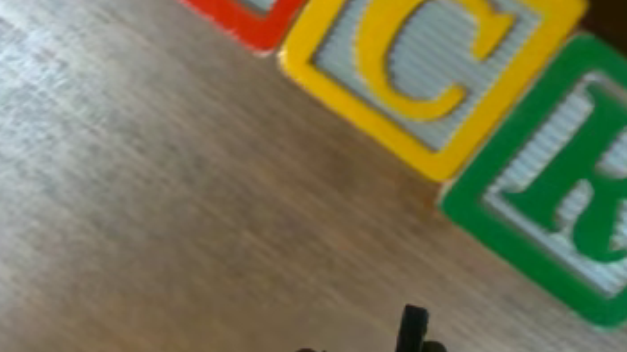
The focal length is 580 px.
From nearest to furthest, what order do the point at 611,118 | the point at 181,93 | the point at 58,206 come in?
the point at 611,118, the point at 181,93, the point at 58,206

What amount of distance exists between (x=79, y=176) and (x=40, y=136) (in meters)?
0.013

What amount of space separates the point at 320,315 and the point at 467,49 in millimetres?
74

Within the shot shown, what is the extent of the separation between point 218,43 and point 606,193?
77 mm

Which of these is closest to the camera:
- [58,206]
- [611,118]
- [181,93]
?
[611,118]

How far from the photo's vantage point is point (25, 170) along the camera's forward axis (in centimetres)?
14.2

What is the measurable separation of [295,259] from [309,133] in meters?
0.029

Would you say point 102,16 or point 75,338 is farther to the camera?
point 75,338

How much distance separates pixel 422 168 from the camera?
0.079m

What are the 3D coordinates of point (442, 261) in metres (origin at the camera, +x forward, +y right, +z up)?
(0.115, 0.026, -0.017)

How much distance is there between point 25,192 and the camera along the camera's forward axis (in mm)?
144

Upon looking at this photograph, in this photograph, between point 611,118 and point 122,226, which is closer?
point 611,118

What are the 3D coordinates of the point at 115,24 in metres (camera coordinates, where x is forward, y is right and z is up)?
(0.122, -0.041, 0.032)

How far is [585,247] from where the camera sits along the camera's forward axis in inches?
2.95

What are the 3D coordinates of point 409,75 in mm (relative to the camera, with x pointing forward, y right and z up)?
(76, 13, 13)

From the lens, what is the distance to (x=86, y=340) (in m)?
0.153

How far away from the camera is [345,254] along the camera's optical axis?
0.397 feet

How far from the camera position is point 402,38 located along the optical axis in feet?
0.247

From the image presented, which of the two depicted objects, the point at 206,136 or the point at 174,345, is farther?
the point at 174,345

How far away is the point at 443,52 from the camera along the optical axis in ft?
0.243

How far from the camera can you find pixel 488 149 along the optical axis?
0.247 feet

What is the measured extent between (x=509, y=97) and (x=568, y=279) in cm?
2.6
